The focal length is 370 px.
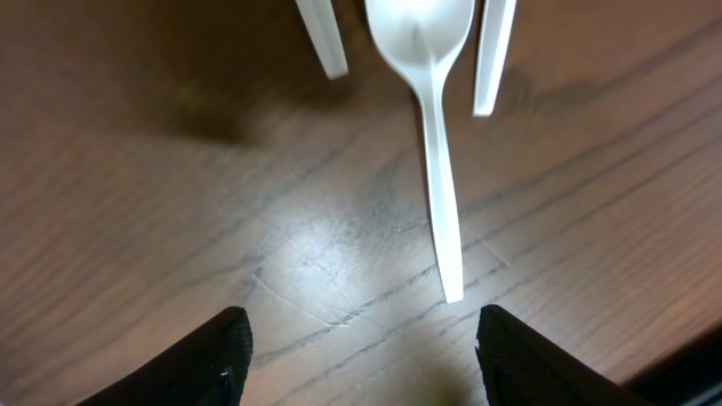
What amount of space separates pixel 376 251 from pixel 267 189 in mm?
55

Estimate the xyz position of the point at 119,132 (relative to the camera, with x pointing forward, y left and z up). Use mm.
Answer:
(135, 89, 26)

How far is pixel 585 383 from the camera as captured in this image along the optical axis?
5.7 cm

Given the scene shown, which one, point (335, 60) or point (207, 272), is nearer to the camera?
point (335, 60)

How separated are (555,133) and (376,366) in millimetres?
140

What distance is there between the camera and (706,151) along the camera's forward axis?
0.557ft

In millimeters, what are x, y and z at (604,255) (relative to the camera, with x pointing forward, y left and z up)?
(183, -121, -26)

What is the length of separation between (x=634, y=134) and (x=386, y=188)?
11.2 cm

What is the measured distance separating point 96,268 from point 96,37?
0.09 metres

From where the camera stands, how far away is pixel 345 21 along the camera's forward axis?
0.13 meters

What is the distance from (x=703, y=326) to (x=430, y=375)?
15.9cm

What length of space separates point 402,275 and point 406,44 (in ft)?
0.32

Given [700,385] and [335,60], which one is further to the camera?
[700,385]

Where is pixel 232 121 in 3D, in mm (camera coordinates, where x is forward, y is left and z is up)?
(139, 48, 31)

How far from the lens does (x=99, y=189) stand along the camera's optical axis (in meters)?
0.14

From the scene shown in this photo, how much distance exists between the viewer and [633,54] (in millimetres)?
149

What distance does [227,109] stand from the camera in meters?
0.14

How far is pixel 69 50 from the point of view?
124 millimetres

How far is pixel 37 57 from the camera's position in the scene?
123 mm

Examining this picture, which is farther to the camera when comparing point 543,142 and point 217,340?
point 543,142

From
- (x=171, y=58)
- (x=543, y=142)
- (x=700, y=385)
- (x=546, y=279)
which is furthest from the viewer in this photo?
(x=700, y=385)

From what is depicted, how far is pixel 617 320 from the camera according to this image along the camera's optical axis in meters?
0.20

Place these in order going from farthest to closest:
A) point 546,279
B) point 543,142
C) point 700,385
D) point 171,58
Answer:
1. point 700,385
2. point 546,279
3. point 543,142
4. point 171,58
